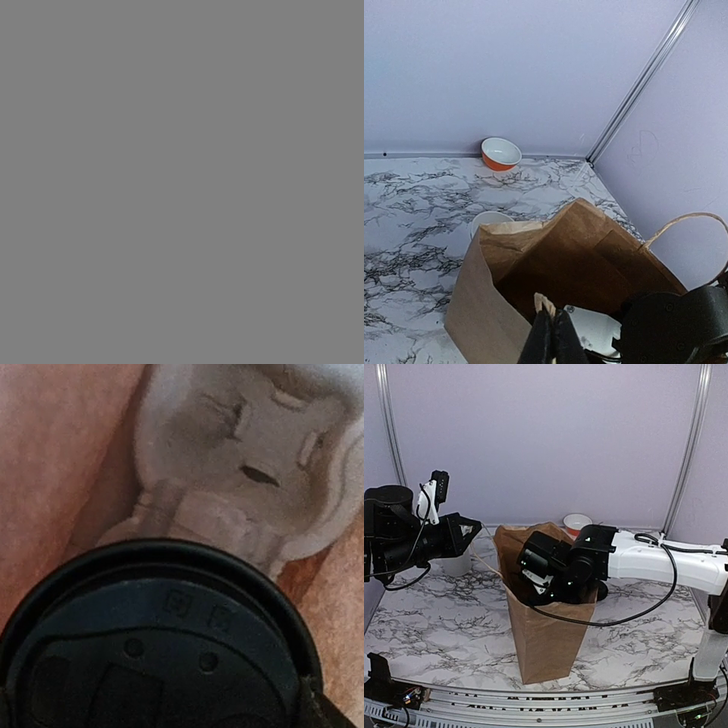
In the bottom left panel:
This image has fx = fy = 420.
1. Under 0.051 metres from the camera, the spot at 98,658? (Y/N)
N
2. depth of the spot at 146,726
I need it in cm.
Roughly 8.4 centimetres from the viewpoint.
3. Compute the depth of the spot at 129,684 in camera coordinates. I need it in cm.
Roughly 8.5 centimetres from the viewpoint.
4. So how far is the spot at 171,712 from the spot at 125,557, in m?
It comes to 0.036 metres.
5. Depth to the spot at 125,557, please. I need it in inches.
I'd estimate 3.7 inches.
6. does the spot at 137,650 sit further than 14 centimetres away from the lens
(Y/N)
N
